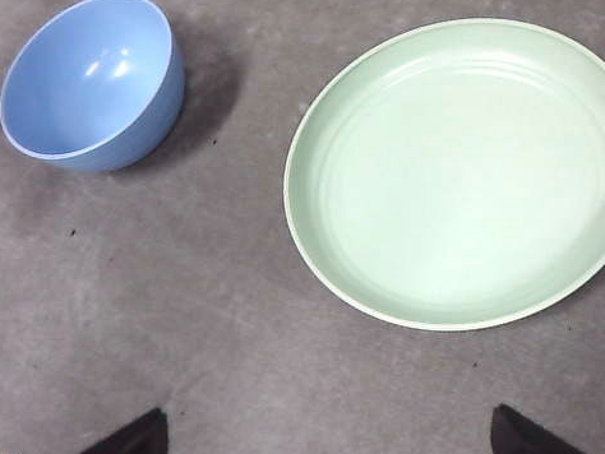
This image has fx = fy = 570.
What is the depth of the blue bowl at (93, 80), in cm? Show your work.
Actual size ≈ 13.3 cm
Edges: (3, 82), (185, 82)
Size in the image = 185 - 3 = 182 px
Distance from the camera = focal length · actual size / size in the image = 570 · 13.3 / 182 = 41.7 cm
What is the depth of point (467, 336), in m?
0.317
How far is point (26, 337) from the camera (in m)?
0.394
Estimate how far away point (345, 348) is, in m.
0.333
